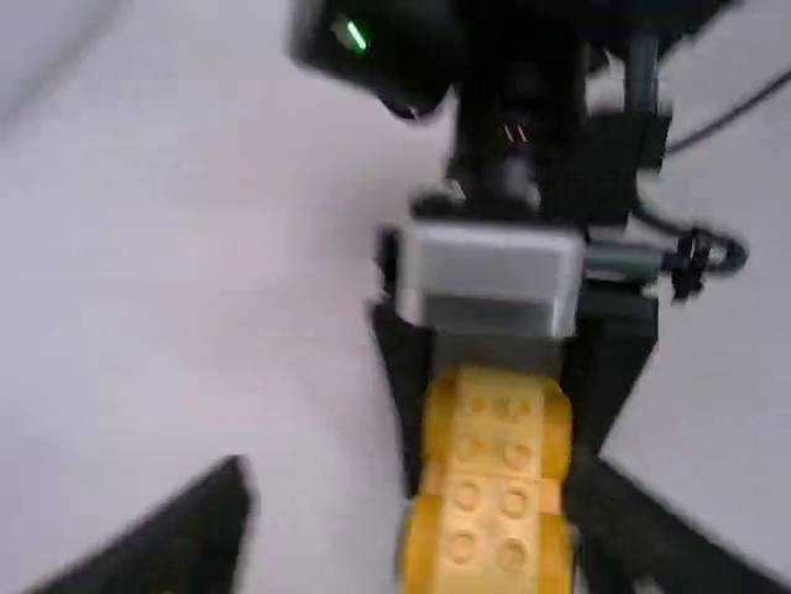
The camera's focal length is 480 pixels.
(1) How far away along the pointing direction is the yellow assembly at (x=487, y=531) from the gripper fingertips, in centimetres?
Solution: 4.3 cm
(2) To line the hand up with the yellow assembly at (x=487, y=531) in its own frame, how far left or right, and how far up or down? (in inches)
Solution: right: 1.1 in; down: 2.8 in
